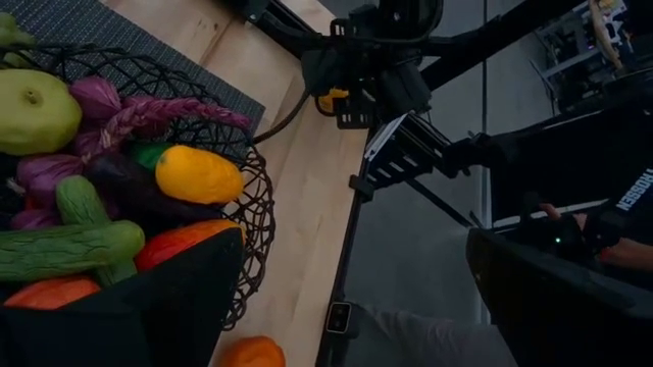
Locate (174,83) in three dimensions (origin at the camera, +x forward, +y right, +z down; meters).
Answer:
(0.414, -0.194, -0.131)

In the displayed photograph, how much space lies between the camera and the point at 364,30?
0.42 metres

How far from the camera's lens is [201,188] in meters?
0.33

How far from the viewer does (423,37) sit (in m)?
0.40

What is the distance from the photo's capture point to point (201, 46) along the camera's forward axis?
514mm

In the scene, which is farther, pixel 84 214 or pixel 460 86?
pixel 460 86

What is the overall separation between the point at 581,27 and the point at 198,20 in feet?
18.22

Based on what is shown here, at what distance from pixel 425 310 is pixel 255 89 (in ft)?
5.68

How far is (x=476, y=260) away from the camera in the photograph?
102 millimetres

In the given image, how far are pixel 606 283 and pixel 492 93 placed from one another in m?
3.68

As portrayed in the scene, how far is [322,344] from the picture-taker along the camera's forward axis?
0.50 m

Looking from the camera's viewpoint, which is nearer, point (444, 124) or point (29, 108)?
point (29, 108)

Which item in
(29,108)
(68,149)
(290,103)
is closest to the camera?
(29,108)

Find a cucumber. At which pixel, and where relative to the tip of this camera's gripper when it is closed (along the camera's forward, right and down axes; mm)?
[61, 250], offset (128, -205, 27)

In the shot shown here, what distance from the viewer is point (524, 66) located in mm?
4120

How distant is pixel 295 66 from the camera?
628 millimetres

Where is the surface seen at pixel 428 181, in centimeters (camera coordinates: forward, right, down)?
(225.4, 67.6, -3.2)

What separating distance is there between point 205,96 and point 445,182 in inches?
88.57
